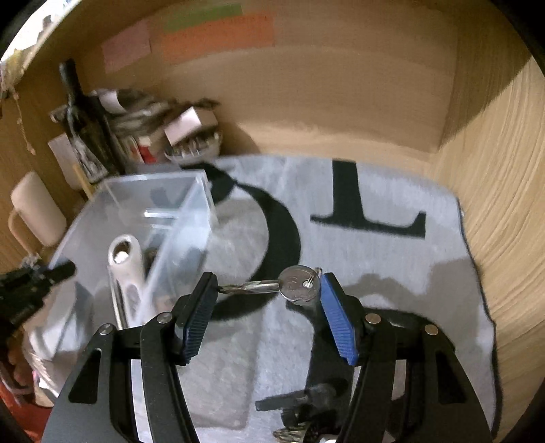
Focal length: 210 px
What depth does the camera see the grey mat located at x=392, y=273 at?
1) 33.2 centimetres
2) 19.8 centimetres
2
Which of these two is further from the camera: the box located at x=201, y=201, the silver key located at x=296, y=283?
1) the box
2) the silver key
1
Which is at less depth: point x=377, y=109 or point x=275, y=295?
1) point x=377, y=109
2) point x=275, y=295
2
